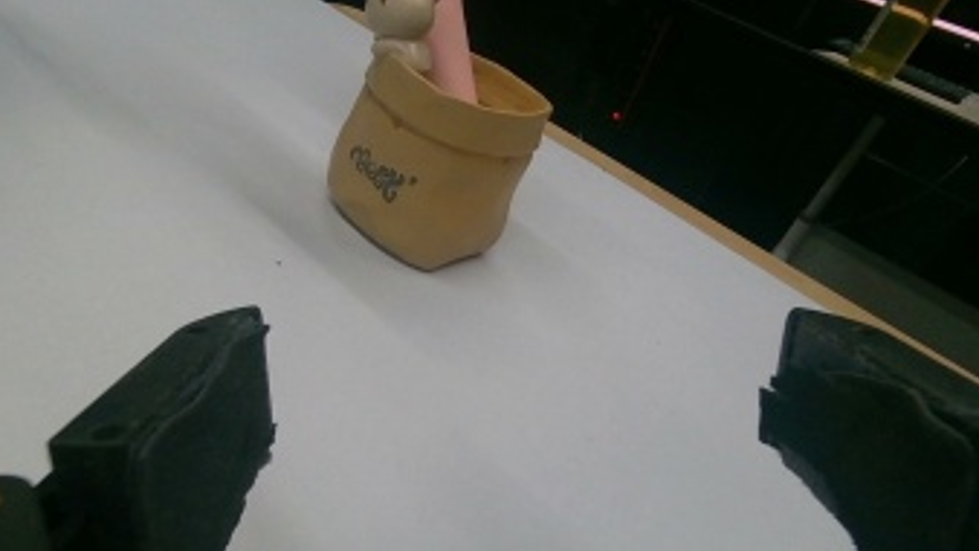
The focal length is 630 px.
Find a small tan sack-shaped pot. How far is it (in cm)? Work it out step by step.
Location: (430, 160)
Endpoints: (348, 120), (513, 189)
Apparent size = sqrt((513 - 348)^2 + (189 - 120)^2) = 179 px
Real size ≈ 7.6 cm
Distance = focal length * real size / apparent size = 630 * 7.6 / 179 = 26.7 cm
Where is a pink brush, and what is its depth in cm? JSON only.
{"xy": [441, 42], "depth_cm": 26.3}
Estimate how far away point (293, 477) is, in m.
0.171
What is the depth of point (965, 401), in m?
0.068
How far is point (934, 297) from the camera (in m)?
1.443
